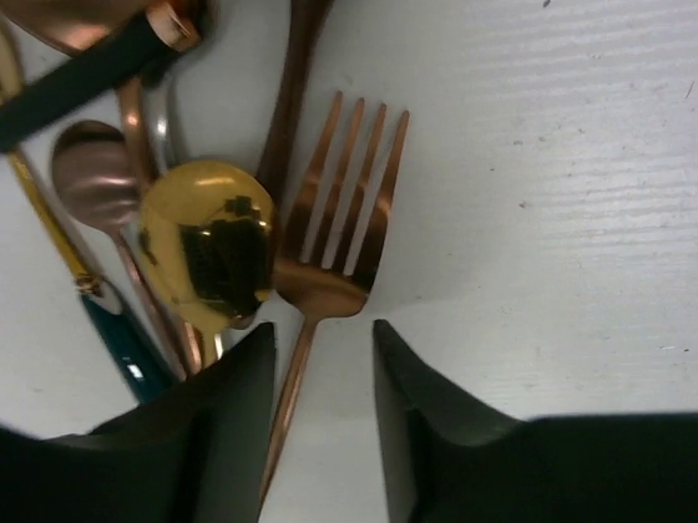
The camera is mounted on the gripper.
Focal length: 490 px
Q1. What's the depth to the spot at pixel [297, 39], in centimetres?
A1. 11.3 cm or so.

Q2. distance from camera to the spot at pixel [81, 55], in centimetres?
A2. It's about 11.5 cm away.

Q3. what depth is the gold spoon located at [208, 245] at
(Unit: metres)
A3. Roughly 0.124 m.

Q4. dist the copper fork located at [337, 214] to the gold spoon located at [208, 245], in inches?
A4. 1.3 in or so.

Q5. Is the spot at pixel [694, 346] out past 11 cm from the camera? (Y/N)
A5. Y

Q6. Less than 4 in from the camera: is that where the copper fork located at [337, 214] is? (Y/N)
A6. N

